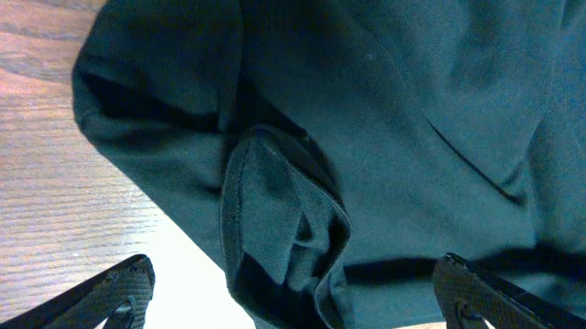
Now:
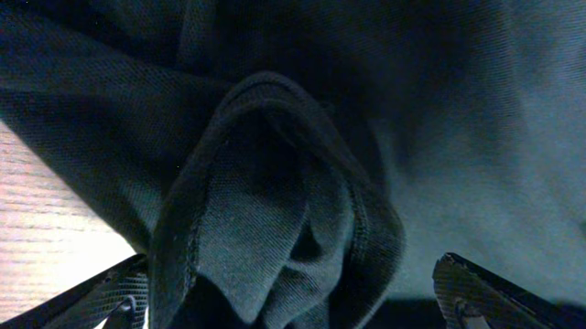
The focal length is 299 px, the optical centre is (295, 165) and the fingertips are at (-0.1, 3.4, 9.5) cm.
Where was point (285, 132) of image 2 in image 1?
[276, 156]
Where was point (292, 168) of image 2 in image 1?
[287, 178]
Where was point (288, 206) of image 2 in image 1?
[290, 200]
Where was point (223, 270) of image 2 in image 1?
[258, 247]
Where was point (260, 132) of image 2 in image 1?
[262, 157]
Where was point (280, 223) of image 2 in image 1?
[286, 211]
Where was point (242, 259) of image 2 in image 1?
[267, 238]
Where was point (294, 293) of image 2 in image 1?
[304, 260]
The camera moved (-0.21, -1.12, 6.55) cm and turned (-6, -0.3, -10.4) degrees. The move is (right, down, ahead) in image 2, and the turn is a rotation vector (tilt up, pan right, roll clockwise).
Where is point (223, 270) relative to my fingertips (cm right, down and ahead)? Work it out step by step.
Match in image 1: (258, 247)
Lens distortion: small
With the camera's turn undone = (258, 247) rotated by (6, 0.3, 10.4) degrees = (249, 207)
Parallax in y = 207 − 270 = -63 px
Pixels from centre = 207 − 165 = 42 px
Depth = (focal length × move down − pixels from centre × move ahead) / parallax = (299 × (-1.12) − 42 × 6.55) / (-63) = (-334.88 − 275.1) / (-63) = -609.98 / (-63) = 9.7 cm
Right of the camera = (x − centre x) × depth / focal length = (223 − 295) × 9.7 / 299 = -2.3 cm
Down from the camera = (y − centre y) × depth / focal length = (270 − 165) × 9.7 / 299 = 3.4 cm
Offset = (right, down, depth) − fingertips = (-2.3, 3.4, 9.7) − (-0.1, 3.4, 9.5) = (-2.2, 0.0, 0.2) cm
Between the fingers? maybe
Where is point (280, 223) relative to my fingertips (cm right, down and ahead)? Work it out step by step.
Match in image 1: (286, 211)
Lens distortion: small
With the camera's turn undone = (286, 211) rotated by (6, 0.3, 10.4) degrees = (282, 177)
Parallax in y = 177 − 223 = -46 px
Pixels from centre = 177 − 165 = 12 px
Depth = (focal length × move down − pixels from centre × move ahead) / parallax = (299 × (-1.12) − 12 × 6.55) / (-46) = (-334.88 − 78.6) / (-46) = -413.48 / (-46) = 9.0 cm
Right of the camera = (x − centre x) × depth / focal length = (280 − 295) × 9.0 / 299 = -0.5 cm
Down from the camera = (y − centre y) × depth / focal length = (223 − 165) × 9.0 / 299 = 1.7 cm
Offset = (right, down, depth) − fingertips = (-0.5, 1.7, 9.0) − (-0.1, 3.4, 9.5) = (-0.4, -1.7, -0.5) cm
Between the fingers? maybe
